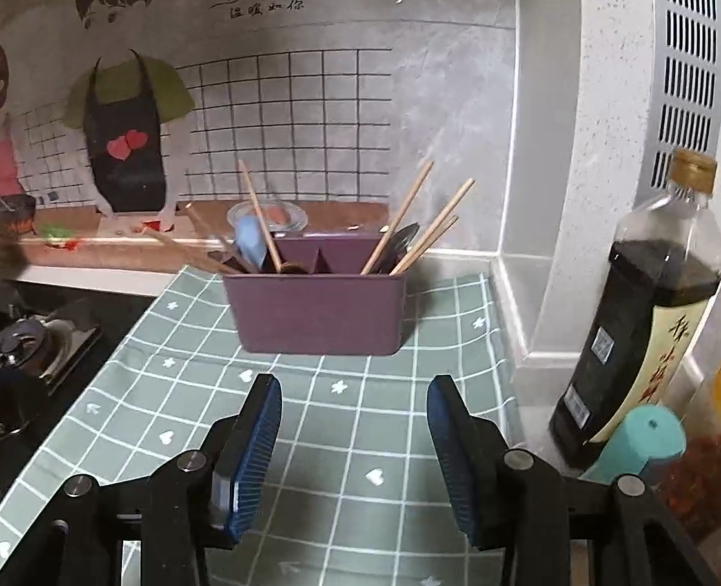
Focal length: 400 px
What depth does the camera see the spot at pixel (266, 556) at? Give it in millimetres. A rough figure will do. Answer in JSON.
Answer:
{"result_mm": 240}
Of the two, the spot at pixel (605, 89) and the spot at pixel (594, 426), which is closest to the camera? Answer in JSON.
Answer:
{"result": "spot at pixel (605, 89)"}
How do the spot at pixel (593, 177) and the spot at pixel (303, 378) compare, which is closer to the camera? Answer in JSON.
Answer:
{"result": "spot at pixel (593, 177)"}
